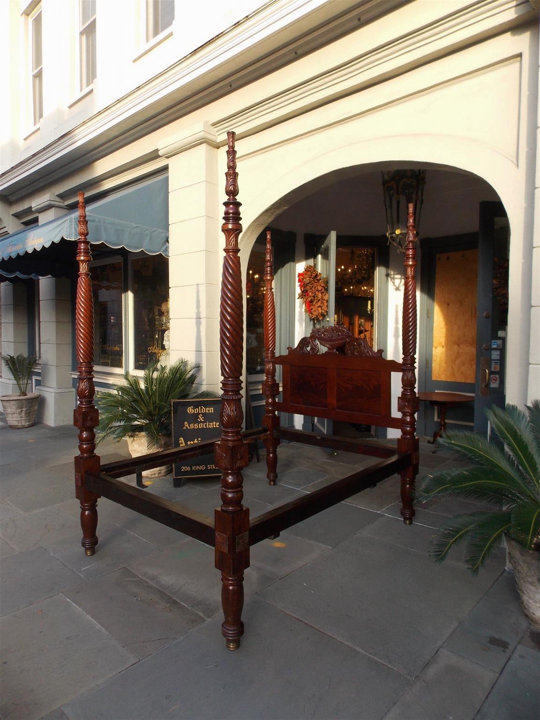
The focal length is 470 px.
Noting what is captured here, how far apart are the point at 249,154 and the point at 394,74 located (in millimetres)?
1847

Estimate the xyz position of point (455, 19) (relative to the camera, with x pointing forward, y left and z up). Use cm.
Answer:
(343, -135, 247)

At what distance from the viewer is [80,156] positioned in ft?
23.8

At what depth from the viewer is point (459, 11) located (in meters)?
3.38

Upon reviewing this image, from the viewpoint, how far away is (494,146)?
3.38m

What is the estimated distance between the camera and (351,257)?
723 cm

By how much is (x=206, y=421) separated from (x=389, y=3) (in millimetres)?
3978

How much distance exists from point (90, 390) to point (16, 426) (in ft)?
19.0

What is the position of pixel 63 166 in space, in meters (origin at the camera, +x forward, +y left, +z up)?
(7.71, 3.37, 3.15)

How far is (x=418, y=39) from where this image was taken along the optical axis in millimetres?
3658

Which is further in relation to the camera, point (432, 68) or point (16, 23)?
point (16, 23)

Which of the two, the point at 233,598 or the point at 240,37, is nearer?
the point at 233,598

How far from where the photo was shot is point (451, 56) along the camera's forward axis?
11.8 ft

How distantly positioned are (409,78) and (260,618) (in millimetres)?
4102

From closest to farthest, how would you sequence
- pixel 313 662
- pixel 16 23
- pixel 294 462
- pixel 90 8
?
1. pixel 313 662
2. pixel 294 462
3. pixel 90 8
4. pixel 16 23

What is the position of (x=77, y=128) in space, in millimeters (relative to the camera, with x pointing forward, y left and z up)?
(6906, 2810, 3385)

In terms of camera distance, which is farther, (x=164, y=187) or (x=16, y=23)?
(x=16, y=23)

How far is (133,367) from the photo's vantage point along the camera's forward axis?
7.63 meters

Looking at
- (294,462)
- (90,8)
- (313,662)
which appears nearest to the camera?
(313,662)

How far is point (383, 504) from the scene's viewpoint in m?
4.43

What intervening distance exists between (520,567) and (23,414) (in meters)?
8.05

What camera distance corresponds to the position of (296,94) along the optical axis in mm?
4586

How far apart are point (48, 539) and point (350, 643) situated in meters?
2.51
